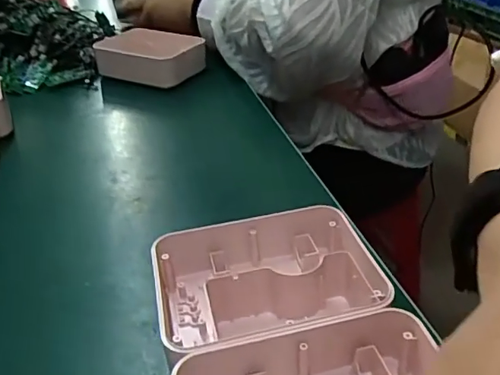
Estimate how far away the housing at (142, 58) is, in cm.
67.4
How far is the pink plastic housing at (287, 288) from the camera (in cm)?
30.3
